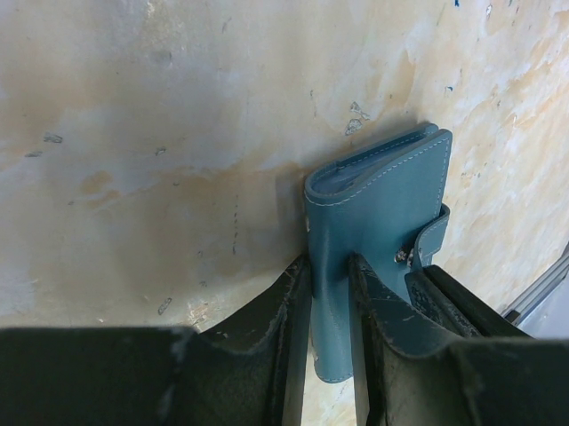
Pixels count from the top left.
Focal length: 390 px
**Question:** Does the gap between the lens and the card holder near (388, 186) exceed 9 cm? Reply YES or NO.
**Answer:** YES

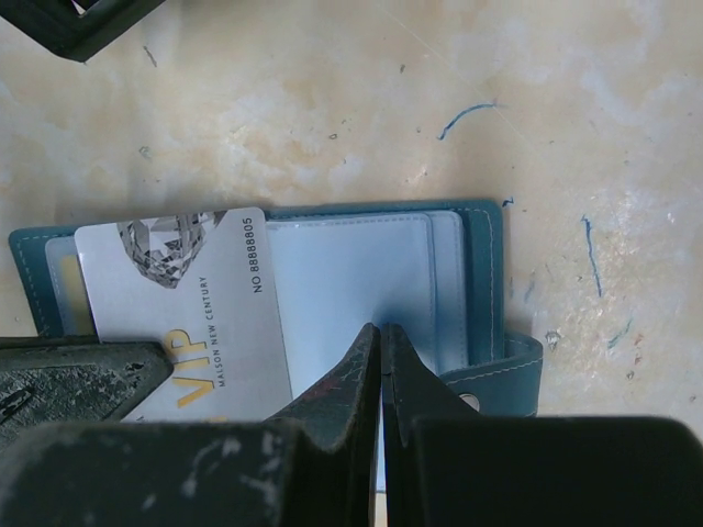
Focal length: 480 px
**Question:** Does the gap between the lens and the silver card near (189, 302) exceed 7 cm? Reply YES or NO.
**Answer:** YES

